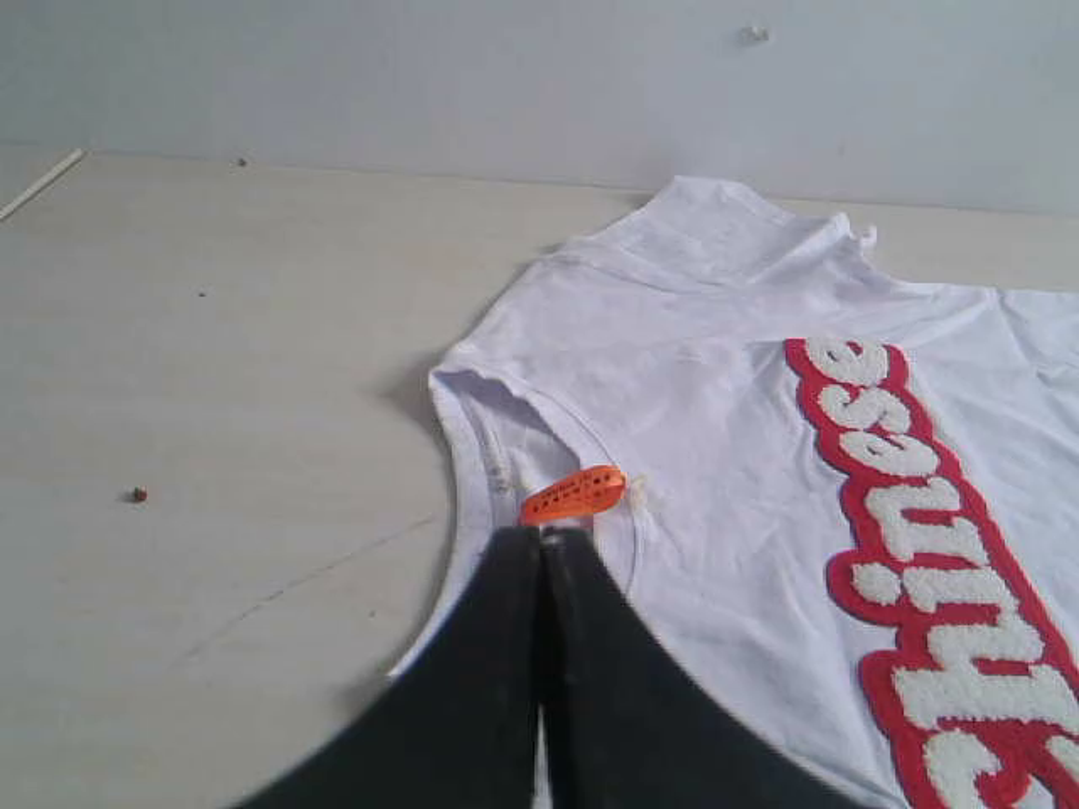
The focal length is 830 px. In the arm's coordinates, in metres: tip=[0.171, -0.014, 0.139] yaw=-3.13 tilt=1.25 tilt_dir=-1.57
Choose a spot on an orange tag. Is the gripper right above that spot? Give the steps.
Orange tag: pixel (574, 494)
Spot straight below the gripper: below the image
Error right in the image ~ 0.024 m
Error up in the image ~ 0.169 m
Image right, in the arm's axes = (cos(yaw), sin(yaw)) = (cos(-3.13), sin(-3.13)) = (-1.000, -0.012)
Image up, in the arm's axes = (-sin(yaw), cos(yaw)) = (0.012, -1.000)
Move = error right * image right + error up * image up = 0.024 * (-1.000, -0.012) + 0.169 * (0.012, -1.000) = (-0.022, -0.169) m
New position = tip + move = (0.171, -0.014) + (-0.022, -0.169) = (0.149, -0.183) m
Length of the move = sqrt((-0.022)**2 + (-0.169)**2) = 0.170 m
Lined up (within 0.02 m)? 0.170 >= 0.02, so no
